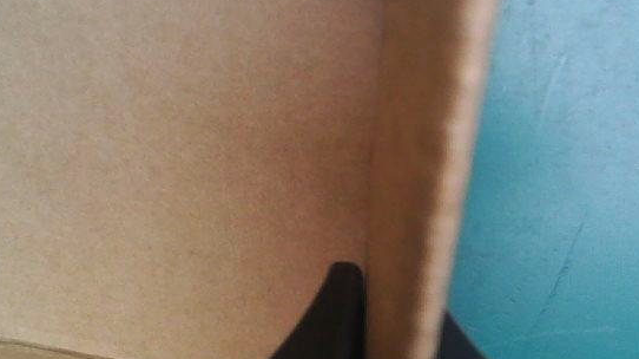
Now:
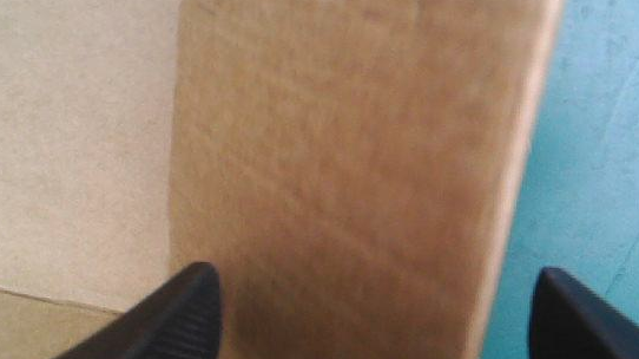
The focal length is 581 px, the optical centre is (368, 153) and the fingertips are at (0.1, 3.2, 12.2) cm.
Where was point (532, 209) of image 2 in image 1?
[474, 210]
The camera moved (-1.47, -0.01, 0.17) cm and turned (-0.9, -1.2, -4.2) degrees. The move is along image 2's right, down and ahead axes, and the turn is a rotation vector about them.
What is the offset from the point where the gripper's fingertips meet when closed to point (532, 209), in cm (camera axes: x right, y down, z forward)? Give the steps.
Same point in image 1: (474, 210)
Lens distortion: small
Without the rotation = (474, 210) rotated by (0.9, 1.2, 4.2) degrees = (482, 209)
Parallax in x = 482 - 532 = -50 px
Pixels from centre = 482 - 368 = 114 px
Depth = (focal length · move right - pixels from centre · move ahead) / parallax = (581 · (-1.47) - 114 · 0.17) / (-50) = (-854.07 - 19.38) / (-50) = -873.45 / (-50) = 17.5 cm
Right of the camera = (x - centre x) · depth / focal length = (532 - 368) · 17.5 / 581 = 4.9 cm
Down from the camera = (y - centre y) · depth / focal length = (209 - 153) · 17.5 / 581 = 1.7 cm
Offset = (right, down, depth) - fingertips = (4.9, 1.7, 17.5) - (0.1, 3.2, 12.2) = (4.8, -1.5, 5.3) cm
Would closing now pinch that exact spot? no
